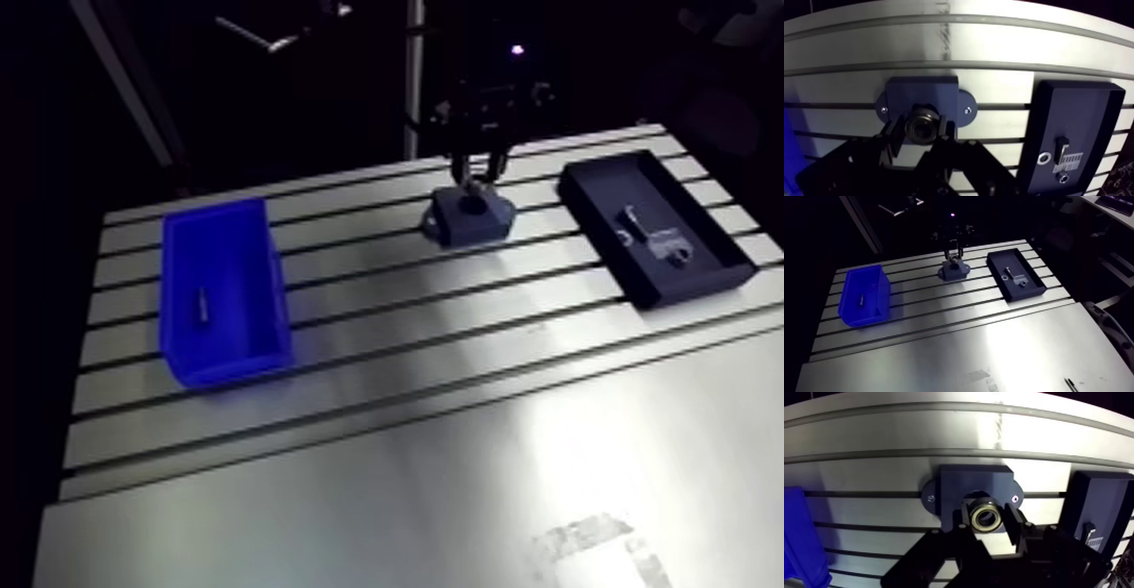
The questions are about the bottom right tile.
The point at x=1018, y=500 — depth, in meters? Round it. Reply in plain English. Measured from the camera, the point at x=1018, y=500 is 0.23 m away.
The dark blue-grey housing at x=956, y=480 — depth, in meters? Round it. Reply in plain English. Measured from the camera, the dark blue-grey housing at x=956, y=480 is 0.20 m away.
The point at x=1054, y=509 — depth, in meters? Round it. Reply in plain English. Measured from the camera, the point at x=1054, y=509 is 0.24 m away.
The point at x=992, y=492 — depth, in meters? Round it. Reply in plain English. Measured from the camera, the point at x=992, y=492 is 0.20 m away.
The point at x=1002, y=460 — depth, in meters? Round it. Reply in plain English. Measured from the camera, the point at x=1002, y=460 is 0.22 m away.
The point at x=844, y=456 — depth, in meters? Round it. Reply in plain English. Measured from the camera, the point at x=844, y=456 is 0.21 m away.
